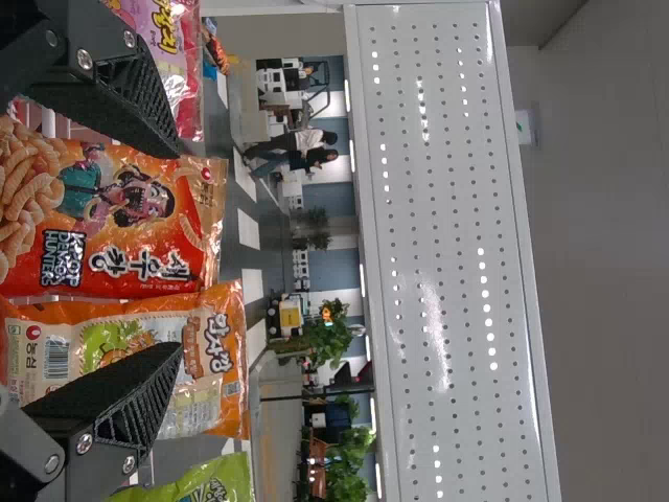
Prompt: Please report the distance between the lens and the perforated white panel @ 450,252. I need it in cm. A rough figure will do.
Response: Somewhere near 46 cm.

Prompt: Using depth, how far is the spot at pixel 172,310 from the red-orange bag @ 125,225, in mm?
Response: Best guess: 93 mm.

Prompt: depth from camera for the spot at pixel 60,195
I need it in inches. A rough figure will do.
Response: Close to 14 in.

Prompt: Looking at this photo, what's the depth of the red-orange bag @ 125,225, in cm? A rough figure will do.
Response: Its depth is about 39 cm.

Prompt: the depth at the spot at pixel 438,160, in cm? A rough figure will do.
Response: Close to 47 cm.

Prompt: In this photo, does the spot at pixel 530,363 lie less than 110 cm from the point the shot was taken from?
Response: yes

